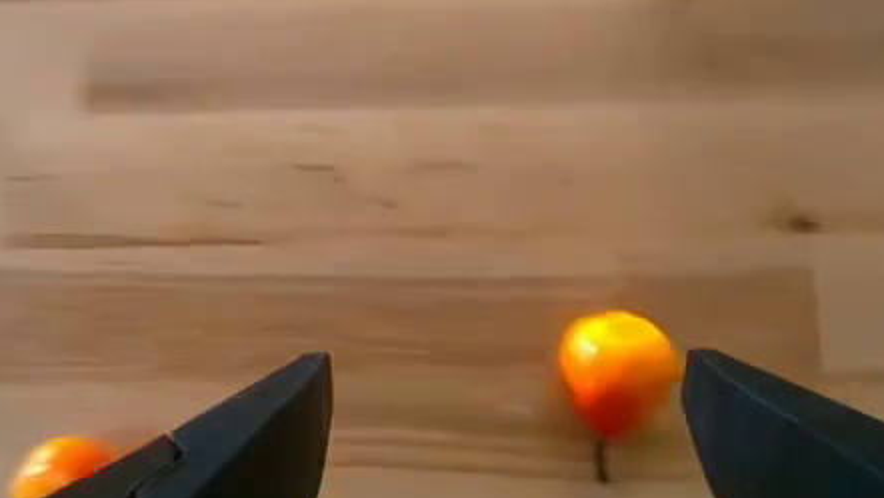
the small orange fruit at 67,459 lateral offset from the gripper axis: 12.1 cm left
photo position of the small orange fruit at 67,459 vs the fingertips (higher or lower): Lower
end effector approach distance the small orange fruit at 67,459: 5.3 cm
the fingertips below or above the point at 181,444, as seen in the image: Above
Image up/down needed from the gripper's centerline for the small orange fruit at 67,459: Down
